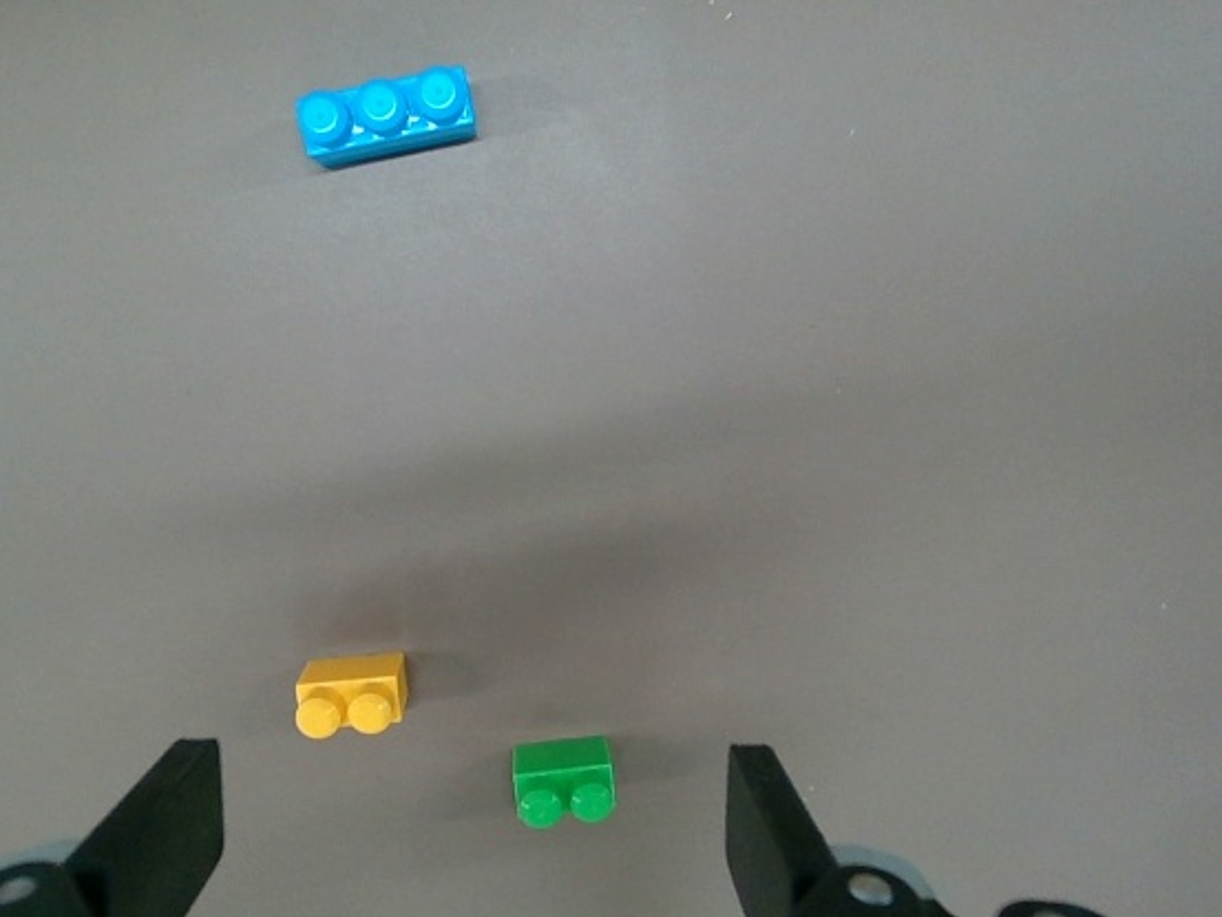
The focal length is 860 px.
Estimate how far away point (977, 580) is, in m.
0.570
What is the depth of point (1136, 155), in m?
0.525
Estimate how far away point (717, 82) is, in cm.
50.8
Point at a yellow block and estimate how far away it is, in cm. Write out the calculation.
Location: (352, 697)
Endpoints: (295, 701), (407, 691)
Apparent size = √((407 - 295)² + (701 - 691)²) = 112 px
True size ≈ 6.8 cm
Depth = focal length × true size / apparent size = 860 × 6.8 / 112 = 52.2 cm
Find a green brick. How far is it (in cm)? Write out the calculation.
Location: (564, 781)
Endpoints: (513, 787), (614, 777)
Apparent size = √((614 - 513)² + (787 - 777)²) = 101 px
True size ≈ 6.4 cm
Depth = focal length × true size / apparent size = 860 × 6.4 / 101 = 54.5 cm
